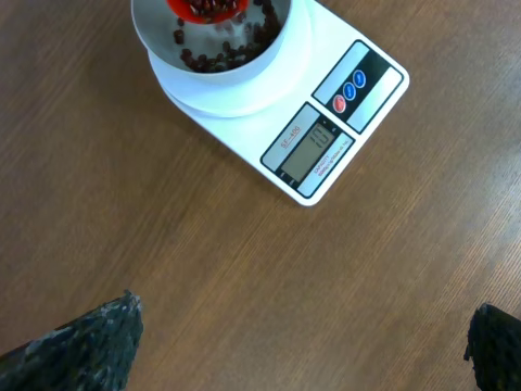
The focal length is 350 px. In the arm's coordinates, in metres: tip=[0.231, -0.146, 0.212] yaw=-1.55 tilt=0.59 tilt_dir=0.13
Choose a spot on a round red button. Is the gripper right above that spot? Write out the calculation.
Round red button: at (338, 102)
Spot straight below the gripper: (325, 266)
Offset right in the image ≈ 0.010 m
Offset up in the image ≈ 0.144 m
Image right, in the arm's axes = (cos(yaw), sin(yaw)) = (cos(-1.55), sin(-1.55)) = (0.021, -1.000)
Image up, in the arm's axes = (-sin(yaw), cos(yaw)) = (1.000, 0.021)
Move = offset right × image right + offset up × image up = 0.010 × (0.021, -1.000) + 0.144 × (1.000, 0.021) = (0.144, -0.007) m
Goal = tip + move = (0.231, -0.146) + (0.144, -0.007) = (0.375, -0.153) m
Length of the move = √(0.144² + (-0.007)²) = 0.144 m
Lined up (within 0.02 m)? 0.144 ≥ 0.02, so no
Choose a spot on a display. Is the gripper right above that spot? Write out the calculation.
Display: at (312, 148)
Spot straight below the gripper: (325, 266)
Offset right in the image ≈ -0.013 m
Offset up in the image ≈ 0.103 m
Image right, in the arm's axes = (cos(yaw), sin(yaw)) = (cos(-1.55), sin(-1.55)) = (0.021, -1.000)
Image up, in the arm's axes = (-sin(yaw), cos(yaw)) = (1.000, 0.021)
Move = offset right × image right + offset up × image up = -0.013 × (0.021, -1.000) + 0.103 × (1.000, 0.021) = (0.103, 0.015) m
Goal = tip + move = (0.231, -0.146) + (0.103, 0.015) = (0.334, -0.131) m
Length of the move = √(0.103² + 0.015²) = 0.104 m
Lined up (within 0.02 m)? 0.104 ≥ 0.02, so no
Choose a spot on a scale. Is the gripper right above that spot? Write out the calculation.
Scale: at (296, 109)
Spot straight below the gripper: (325, 266)
Offset right in the image ≈ -0.026 m
Offset up in the image ≈ 0.137 m
Image right, in the arm's axes = (cos(yaw), sin(yaw)) = (cos(-1.55), sin(-1.55)) = (0.021, -1.000)
Image up, in the arm's axes = (-sin(yaw), cos(yaw)) = (1.000, 0.021)
Move = offset right × image right + offset up × image up = -0.026 × (0.021, -1.000) + 0.137 × (1.000, 0.021) = (0.136, 0.029) m
Goal = tip + move = (0.231, -0.146) + (0.136, 0.029) = (0.367, -0.117) m
Length of the move = √(0.136² + 0.029²) = 0.139 m
Lined up (within 0.02 m)? 0.139 ≥ 0.02, so no
